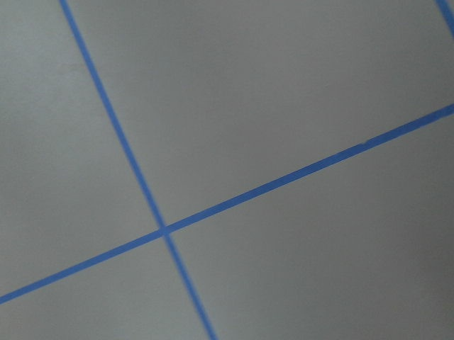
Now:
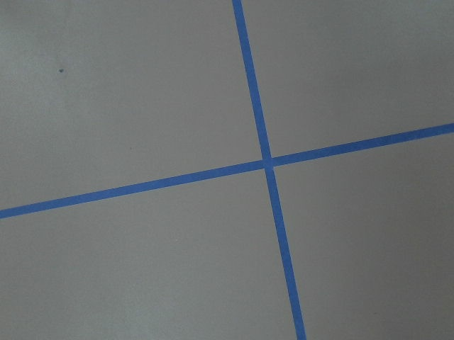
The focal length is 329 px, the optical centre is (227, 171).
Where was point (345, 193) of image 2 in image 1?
[229, 245]
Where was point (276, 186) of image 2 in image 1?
[172, 250]
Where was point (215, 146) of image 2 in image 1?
[116, 226]
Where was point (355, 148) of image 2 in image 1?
[228, 205]
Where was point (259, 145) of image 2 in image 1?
[150, 218]
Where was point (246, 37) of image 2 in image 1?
[119, 130]
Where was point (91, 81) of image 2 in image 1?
[12, 193]
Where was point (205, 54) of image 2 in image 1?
[91, 151]
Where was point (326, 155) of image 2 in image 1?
[206, 216]
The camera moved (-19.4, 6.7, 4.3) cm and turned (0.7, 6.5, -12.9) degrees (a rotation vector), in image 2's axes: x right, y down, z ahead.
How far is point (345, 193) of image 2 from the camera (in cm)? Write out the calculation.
Match in image 1: (229, 245)
Lens distortion: small
With the camera's turn undone = (229, 245) rotated by (-0.7, -6.5, 12.9) degrees = (175, 244)
Parallax in x = 175 − 345 = -170 px
Pixels from centre = 175 − 227 = -52 px
Depth = (focal length × move right − pixels from centre × move ahead) ÷ parallax = (329 × (-19.4) − (-52) × 4.3) ÷ (-170) = (-6382.6 − (-223.6)) ÷ (-170) = -6159 ÷ (-170) = 36.2 cm
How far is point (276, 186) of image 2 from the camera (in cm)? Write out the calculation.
Match in image 1: (172, 250)
Lens distortion: small
With the camera's turn undone = (172, 250) rotated by (-0.7, -6.5, 12.9) degrees = (115, 238)
Parallax in x = 115 − 276 = -161 px
Pixels from centre = 115 − 227 = -112 px
Depth = (focal length × move right − pixels from centre × move ahead) ÷ parallax = (329 × (-19.4) − (-112) × 4.3) ÷ (-161) = (-6382.6 − (-481.6)) ÷ (-161) = -5901 ÷ (-161) = 36.7 cm
